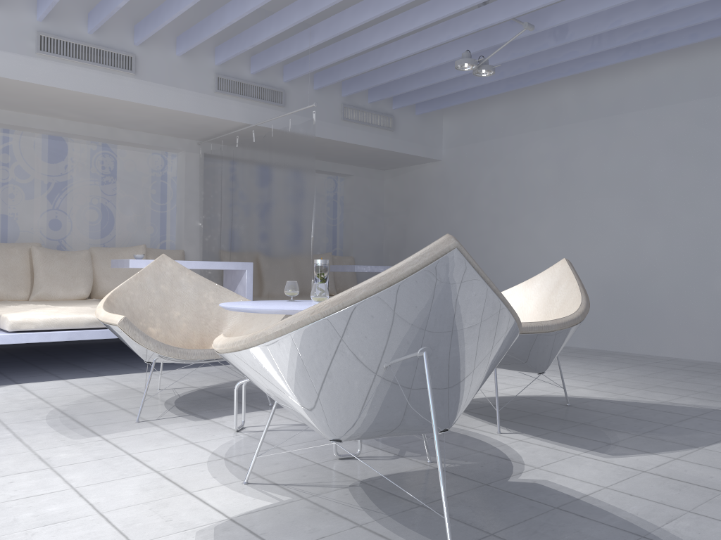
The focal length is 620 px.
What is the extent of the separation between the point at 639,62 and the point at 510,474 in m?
4.66

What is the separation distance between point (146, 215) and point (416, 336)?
5263 millimetres

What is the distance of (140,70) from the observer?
497 centimetres

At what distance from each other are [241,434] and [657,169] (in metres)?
4.41

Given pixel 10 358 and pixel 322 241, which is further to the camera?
pixel 322 241

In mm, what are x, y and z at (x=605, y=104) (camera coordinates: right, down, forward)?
(2250, -1520, 5725)

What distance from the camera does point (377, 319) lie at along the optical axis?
1486 millimetres

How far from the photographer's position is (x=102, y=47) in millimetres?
4762

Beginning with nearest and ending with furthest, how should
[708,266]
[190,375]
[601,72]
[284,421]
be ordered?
[284,421] → [190,375] → [708,266] → [601,72]

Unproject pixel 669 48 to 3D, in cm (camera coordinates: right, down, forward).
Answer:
(241, -172, 486)

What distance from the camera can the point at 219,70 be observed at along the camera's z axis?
5419 mm

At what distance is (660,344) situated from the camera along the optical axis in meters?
5.32

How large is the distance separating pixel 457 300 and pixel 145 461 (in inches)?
51.7

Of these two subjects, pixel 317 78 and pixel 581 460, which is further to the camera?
pixel 317 78

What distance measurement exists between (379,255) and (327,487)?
611 cm

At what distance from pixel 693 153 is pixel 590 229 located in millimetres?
1083

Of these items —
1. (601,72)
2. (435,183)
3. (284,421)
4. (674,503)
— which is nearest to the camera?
(674,503)

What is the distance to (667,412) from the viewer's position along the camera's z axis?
308 centimetres

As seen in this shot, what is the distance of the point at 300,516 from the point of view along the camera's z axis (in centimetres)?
169

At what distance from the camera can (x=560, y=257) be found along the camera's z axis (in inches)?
238

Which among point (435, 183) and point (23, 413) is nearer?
point (23, 413)

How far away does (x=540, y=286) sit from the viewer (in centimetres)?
324

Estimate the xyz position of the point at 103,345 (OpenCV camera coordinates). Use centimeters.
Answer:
(-226, 67, 550)
